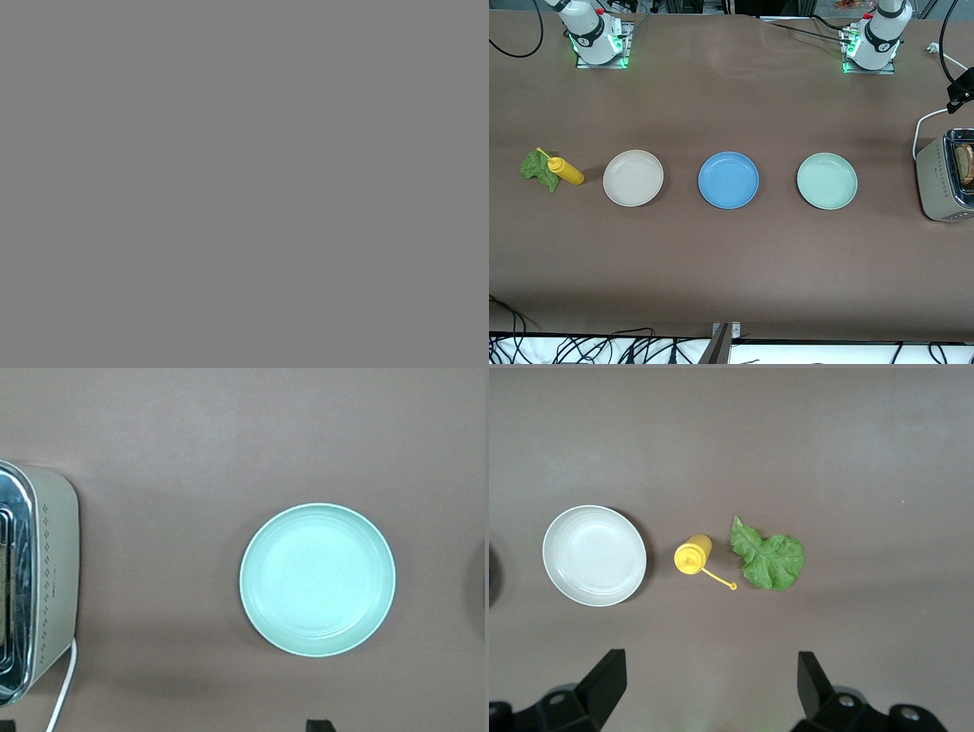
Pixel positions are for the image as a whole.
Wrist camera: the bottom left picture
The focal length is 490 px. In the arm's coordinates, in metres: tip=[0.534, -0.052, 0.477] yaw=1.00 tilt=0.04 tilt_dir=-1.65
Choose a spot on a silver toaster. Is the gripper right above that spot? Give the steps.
Silver toaster: pixel (52, 576)
Where the gripper would land: (199, 550)
Gap right in the picture: about -0.155 m
Gap up in the picture: about -0.010 m
Picture right, in the arm's axes = (cos(yaw), sin(yaw)) = (cos(1.00), sin(1.00)) = (0.540, 0.841)
Picture up, in the arm's axes = (-sin(yaw), cos(yaw)) = (-0.841, 0.540)
Move = gap right * picture right + gap up * picture up = -0.155 * (0.540, 0.841) + (-0.010) * (-0.841, 0.540) = (-0.075, -0.136) m
New position = tip + move = (0.534, -0.052) + (-0.075, -0.136) = (0.459, -0.188) m
Length of the move = sqrt((-0.075)^2 + (-0.136)^2) = 0.155 m
Lined up (within 0.02 m)? 0.155 >= 0.02, so no
